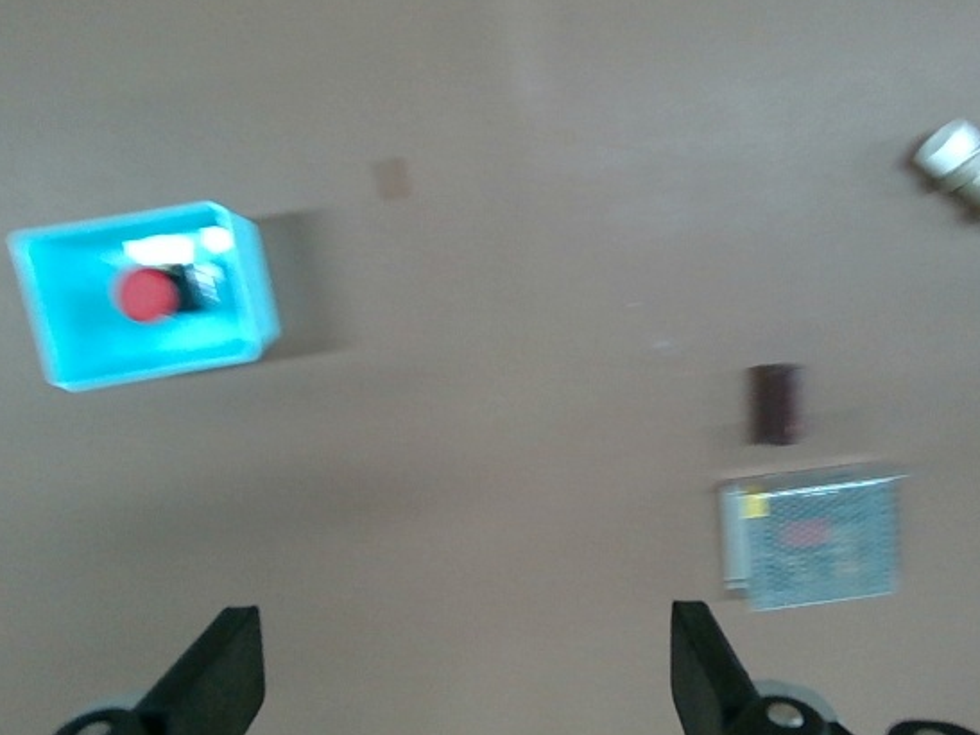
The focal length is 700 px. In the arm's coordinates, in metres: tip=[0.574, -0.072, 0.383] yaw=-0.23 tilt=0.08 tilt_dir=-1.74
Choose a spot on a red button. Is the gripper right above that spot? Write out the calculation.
Red button: at (147, 291)
Spot straight below the gripper: (499, 350)
Gap right in the image ≈ -0.240 m
Gap up in the image ≈ 0.058 m
Image right, in the arm's axes = (cos(yaw), sin(yaw)) = (cos(-0.23), sin(-0.23)) = (0.974, -0.228)
Image up, in the arm's axes = (-sin(yaw), cos(yaw)) = (0.228, 0.974)
Move = gap right * image right + gap up * image up = -0.240 * (0.974, -0.228) + 0.058 * (0.228, 0.974) = (-0.221, 0.111) m
Goal = tip + move = (0.574, -0.072) + (-0.221, 0.111) = (0.353, 0.039) m
Length of the move = sqrt((-0.221)^2 + 0.111^2) = 0.247 m
Lined up (within 0.02 m)? 0.247 >= 0.02, so no
